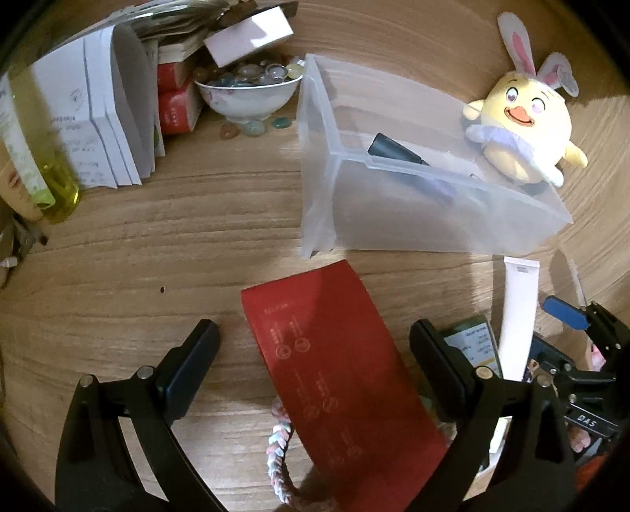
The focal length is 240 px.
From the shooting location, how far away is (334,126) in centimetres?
8.9

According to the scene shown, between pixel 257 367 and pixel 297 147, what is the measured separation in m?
0.179

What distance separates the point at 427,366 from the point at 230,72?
248mm

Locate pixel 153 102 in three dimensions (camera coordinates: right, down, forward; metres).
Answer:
(-0.127, -0.120, 0.130)

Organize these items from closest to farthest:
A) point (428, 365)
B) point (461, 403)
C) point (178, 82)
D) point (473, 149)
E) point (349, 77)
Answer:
1. point (461, 403)
2. point (428, 365)
3. point (178, 82)
4. point (349, 77)
5. point (473, 149)

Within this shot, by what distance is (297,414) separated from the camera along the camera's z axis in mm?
76

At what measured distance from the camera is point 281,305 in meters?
0.102

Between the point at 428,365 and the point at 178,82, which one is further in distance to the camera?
the point at 178,82

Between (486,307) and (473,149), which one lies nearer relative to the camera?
(486,307)

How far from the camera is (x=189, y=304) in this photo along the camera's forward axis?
0.119 metres

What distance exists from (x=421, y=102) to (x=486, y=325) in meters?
0.221

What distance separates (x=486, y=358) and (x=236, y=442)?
128 mm

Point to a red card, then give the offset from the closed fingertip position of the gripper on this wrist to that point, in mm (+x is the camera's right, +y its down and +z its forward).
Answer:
[335, 362], offset (8, 8, -41)

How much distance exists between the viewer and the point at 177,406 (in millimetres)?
60

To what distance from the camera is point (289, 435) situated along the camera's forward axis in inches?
3.66

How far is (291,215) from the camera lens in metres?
0.162

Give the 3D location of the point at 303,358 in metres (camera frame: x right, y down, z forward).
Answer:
(-0.004, 0.041, 0.089)

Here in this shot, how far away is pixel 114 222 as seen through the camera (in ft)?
0.439
